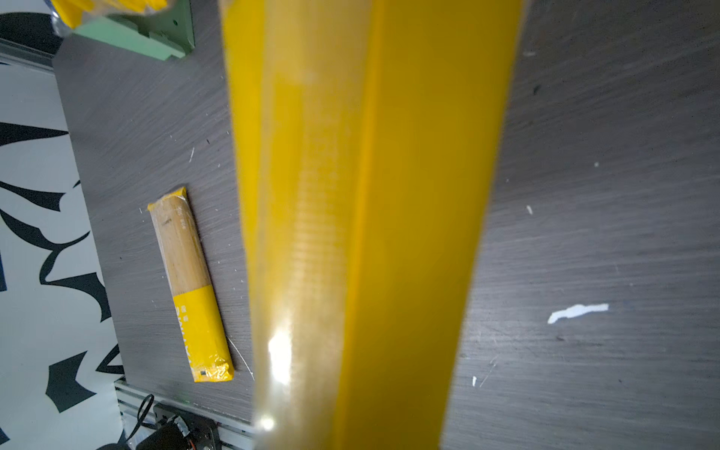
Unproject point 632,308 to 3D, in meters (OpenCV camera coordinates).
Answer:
(0.180, 0.048, 0.158)

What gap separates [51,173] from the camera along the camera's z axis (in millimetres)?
587

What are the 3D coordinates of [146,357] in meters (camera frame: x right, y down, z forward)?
(-0.408, 0.252, 0.517)

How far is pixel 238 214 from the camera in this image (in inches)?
12.85

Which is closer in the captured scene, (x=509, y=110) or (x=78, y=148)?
(x=509, y=110)

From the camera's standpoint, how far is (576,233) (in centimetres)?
16.7

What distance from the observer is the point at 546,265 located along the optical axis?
0.579 ft

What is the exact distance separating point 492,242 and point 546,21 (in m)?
0.138

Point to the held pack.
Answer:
(370, 233)

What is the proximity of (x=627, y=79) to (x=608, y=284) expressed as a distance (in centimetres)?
11.6

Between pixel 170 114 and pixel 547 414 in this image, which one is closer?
pixel 547 414

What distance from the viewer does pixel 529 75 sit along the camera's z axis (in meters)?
0.169

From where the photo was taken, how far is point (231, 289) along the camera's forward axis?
0.352 m

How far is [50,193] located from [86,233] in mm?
106

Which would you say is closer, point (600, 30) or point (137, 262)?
point (600, 30)

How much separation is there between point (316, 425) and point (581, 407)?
8.44 inches

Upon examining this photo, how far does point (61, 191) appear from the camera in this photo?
1.952ft

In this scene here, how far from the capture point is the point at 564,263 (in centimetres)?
17.1
